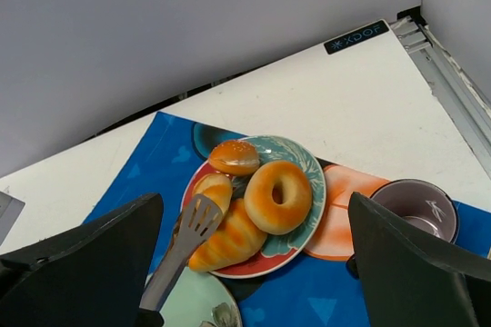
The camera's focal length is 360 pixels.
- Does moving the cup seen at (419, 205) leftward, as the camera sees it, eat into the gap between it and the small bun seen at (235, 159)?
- yes
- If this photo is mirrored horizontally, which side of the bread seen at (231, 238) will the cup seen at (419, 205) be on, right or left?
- left
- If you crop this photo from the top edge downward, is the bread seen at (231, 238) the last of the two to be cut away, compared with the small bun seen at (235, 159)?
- yes
